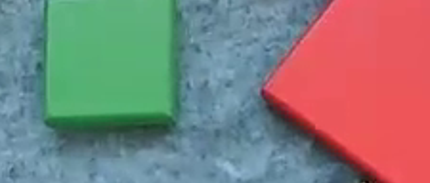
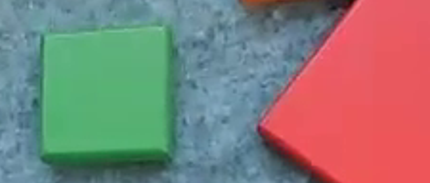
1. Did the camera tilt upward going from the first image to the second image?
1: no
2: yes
2
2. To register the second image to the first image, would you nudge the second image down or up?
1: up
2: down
1
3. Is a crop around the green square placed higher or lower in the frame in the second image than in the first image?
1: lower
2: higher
1
